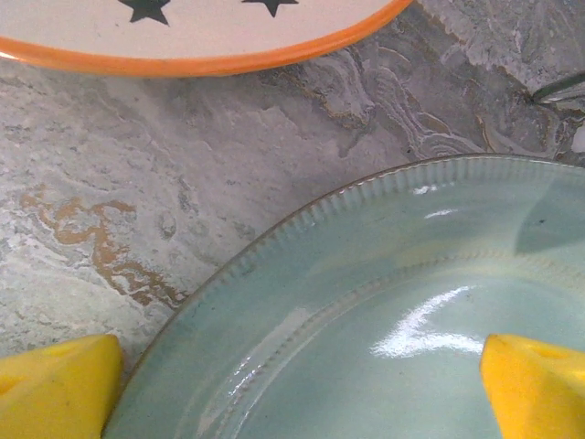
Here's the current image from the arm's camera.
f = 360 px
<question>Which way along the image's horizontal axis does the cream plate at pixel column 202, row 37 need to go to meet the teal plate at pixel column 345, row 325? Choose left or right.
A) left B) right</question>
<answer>B</answer>
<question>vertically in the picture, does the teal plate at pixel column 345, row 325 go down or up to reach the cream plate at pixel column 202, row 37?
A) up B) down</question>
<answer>A</answer>
